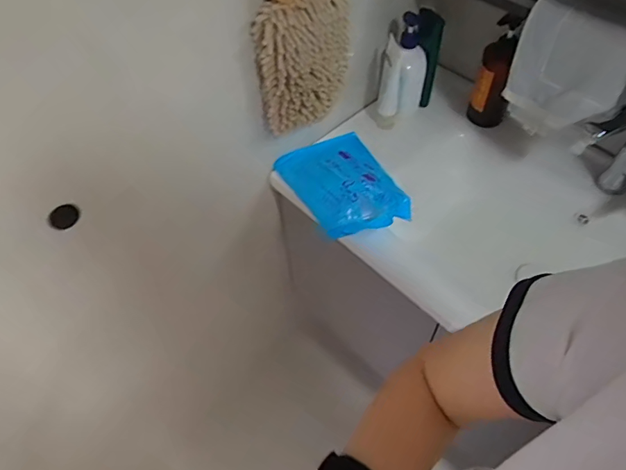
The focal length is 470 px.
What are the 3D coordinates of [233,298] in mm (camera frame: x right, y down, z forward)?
(-241, 194, 1433)

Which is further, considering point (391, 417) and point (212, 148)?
point (212, 148)

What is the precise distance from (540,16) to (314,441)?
4.357 feet

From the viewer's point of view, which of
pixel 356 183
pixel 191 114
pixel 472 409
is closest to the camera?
pixel 472 409

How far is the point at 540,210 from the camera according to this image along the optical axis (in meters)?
0.94

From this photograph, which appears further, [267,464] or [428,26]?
[267,464]

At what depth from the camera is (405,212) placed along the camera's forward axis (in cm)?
77.9

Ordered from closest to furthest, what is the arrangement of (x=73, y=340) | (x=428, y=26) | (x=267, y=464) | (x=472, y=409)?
(x=472, y=409) < (x=428, y=26) < (x=73, y=340) < (x=267, y=464)

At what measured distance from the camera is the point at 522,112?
77.8 centimetres

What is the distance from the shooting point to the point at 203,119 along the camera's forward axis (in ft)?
3.81

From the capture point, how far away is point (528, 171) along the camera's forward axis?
3.000 feet

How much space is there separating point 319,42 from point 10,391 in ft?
3.91

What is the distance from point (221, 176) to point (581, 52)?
87.0cm

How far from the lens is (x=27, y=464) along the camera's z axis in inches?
49.21

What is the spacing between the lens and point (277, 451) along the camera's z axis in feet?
4.93

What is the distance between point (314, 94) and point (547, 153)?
46.8 centimetres

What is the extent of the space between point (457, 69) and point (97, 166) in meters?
0.93

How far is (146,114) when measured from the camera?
1187 millimetres

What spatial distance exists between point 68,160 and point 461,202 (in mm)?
977

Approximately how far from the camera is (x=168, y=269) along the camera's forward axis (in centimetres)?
138.1

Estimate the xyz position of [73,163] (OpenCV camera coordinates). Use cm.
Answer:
(-60.8, -18.2, 120.7)

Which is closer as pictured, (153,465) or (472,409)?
(472,409)

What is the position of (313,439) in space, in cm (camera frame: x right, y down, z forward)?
(0.2, 65.7, 151.0)
